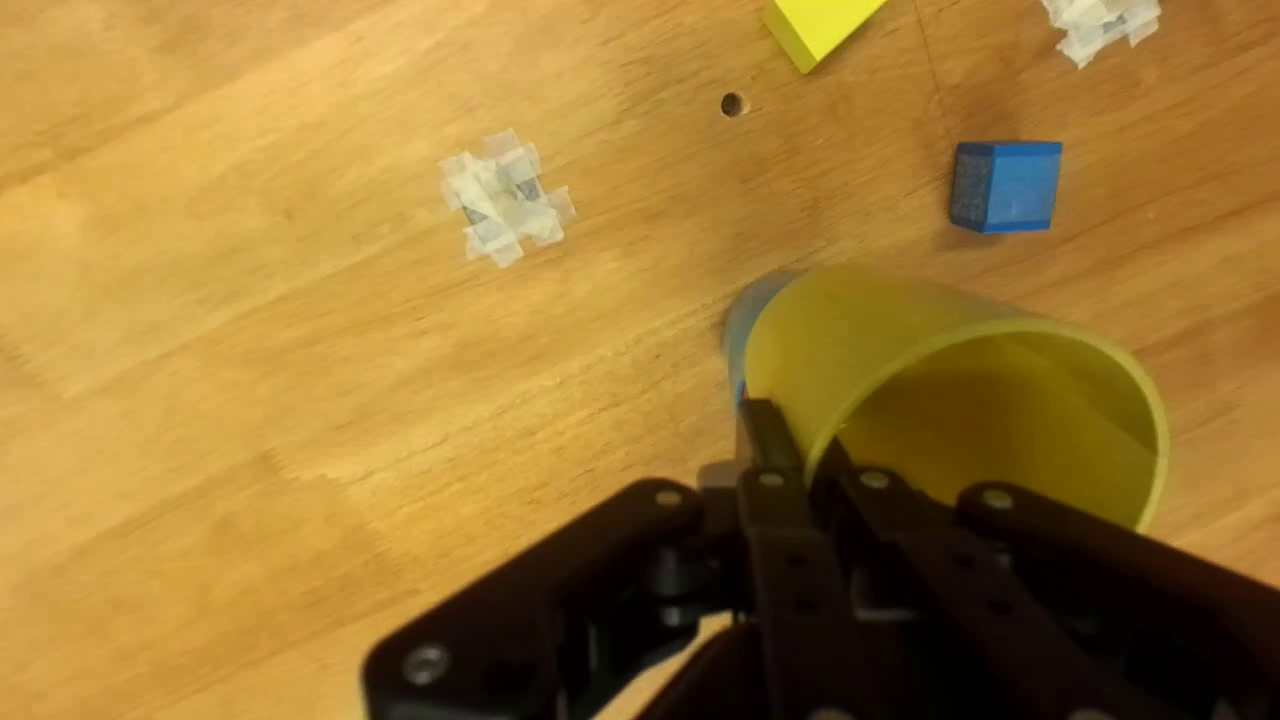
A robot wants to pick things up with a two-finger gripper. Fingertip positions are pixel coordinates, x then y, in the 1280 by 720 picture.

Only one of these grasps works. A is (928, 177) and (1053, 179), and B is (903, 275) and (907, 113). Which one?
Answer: A

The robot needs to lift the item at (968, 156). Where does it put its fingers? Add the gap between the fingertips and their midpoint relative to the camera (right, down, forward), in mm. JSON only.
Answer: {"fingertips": [[990, 259], [991, 98]], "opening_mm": 67, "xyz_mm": [146, -76, 308]}

